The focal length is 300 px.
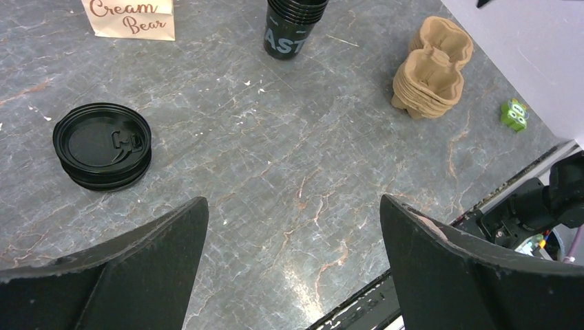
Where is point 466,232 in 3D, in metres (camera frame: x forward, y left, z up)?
(0.483, -0.278, -0.108)

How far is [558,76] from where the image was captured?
2.126 ft

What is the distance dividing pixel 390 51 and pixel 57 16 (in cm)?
57.7

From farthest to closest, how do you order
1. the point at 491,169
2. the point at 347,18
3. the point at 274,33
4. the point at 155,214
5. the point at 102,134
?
1. the point at 347,18
2. the point at 491,169
3. the point at 274,33
4. the point at 155,214
5. the point at 102,134

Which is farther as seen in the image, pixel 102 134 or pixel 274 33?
pixel 274 33

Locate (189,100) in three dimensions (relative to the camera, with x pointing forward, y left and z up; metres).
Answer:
(0.437, 0.157, 0.096)

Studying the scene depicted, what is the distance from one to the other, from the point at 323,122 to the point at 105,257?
0.435m

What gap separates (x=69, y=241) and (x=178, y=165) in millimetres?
144

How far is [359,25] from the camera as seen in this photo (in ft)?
2.042

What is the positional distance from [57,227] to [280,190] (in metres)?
0.262

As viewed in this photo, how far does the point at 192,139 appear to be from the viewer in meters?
0.413

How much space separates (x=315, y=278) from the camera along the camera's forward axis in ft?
1.261

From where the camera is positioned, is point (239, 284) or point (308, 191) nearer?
point (239, 284)

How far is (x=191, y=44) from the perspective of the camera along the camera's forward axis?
47.9 cm

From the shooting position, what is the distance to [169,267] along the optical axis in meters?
0.103

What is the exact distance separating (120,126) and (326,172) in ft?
0.918

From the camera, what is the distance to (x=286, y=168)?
437mm

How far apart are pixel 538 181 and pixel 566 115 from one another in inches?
8.61

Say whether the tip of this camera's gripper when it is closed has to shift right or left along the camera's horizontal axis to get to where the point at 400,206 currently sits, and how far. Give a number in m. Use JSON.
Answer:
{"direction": "right", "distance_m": 0.045}

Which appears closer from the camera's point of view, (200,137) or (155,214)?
(155,214)

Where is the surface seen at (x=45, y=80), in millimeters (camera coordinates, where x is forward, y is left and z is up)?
(388, 331, 112)

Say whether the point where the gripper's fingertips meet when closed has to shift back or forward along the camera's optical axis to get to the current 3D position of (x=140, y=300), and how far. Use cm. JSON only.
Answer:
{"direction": "back", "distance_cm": 6.5}

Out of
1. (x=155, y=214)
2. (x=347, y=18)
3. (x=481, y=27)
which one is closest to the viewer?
(x=155, y=214)

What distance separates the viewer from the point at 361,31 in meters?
0.615

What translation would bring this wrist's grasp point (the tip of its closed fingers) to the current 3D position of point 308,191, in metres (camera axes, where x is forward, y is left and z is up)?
(0.283, -0.018, -0.019)

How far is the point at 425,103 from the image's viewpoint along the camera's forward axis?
1.598 ft

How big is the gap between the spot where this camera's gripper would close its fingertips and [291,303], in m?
0.262
